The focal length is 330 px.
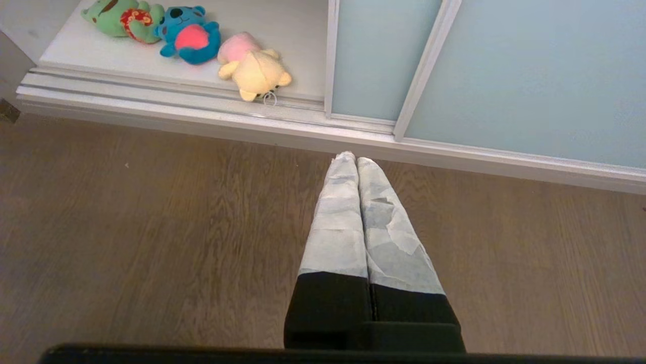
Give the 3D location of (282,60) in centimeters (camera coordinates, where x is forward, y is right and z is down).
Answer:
(86.1, -11.3, -33.4)

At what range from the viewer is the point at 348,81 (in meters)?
0.677

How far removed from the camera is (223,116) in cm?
79.6

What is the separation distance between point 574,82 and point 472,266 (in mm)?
431

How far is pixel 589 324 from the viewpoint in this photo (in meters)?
0.718

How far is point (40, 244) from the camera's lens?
2.364ft

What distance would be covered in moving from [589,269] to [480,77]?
57.1 centimetres

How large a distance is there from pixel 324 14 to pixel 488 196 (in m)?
0.689

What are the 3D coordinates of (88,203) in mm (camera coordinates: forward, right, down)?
(767, -568, 44)

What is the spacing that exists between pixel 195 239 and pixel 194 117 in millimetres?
299

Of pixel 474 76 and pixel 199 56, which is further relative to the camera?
pixel 199 56

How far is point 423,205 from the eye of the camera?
813 mm

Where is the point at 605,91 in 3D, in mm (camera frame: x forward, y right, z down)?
(569, 505, -169)

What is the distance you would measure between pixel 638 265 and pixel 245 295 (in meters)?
0.949

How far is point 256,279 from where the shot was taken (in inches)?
28.25

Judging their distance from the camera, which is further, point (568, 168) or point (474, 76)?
point (568, 168)

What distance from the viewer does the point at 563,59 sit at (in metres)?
0.517

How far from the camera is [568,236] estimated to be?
2.627 ft

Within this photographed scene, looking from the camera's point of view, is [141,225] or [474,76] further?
[141,225]

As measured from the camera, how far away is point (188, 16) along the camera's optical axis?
800mm

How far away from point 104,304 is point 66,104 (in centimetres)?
51.2
